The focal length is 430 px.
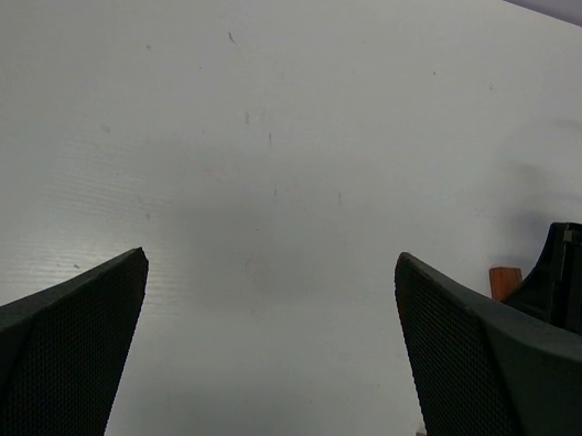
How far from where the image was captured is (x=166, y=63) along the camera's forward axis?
0.39 meters

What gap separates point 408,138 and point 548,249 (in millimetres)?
172

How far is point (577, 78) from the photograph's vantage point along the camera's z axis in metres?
0.58

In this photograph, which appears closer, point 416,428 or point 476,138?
point 416,428

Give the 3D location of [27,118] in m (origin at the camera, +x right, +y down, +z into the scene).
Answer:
(-0.212, -0.080, 0.338)

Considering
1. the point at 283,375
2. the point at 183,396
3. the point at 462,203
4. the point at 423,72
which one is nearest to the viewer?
the point at 183,396

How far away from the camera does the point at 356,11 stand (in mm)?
481

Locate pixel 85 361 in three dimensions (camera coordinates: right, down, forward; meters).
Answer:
(-0.051, 0.036, 0.106)

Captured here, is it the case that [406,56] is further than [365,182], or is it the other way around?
[406,56]

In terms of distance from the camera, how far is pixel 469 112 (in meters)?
0.50

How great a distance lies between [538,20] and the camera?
58.7cm

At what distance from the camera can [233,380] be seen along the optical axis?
13.43 inches

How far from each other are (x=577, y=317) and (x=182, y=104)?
1.229 ft

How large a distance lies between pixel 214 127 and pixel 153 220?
0.336 feet

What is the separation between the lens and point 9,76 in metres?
0.34

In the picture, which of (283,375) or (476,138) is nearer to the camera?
(283,375)

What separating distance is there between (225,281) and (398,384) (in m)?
0.18

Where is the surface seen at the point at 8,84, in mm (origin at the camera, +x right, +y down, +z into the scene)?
(-229, -109, 340)

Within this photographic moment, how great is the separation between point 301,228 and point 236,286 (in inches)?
3.13

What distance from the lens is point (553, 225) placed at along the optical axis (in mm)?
360

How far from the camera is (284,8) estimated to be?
0.45 meters

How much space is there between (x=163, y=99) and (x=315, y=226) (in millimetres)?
178

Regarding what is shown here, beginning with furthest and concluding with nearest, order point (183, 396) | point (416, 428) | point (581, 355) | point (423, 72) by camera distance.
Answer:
point (423, 72), point (416, 428), point (183, 396), point (581, 355)
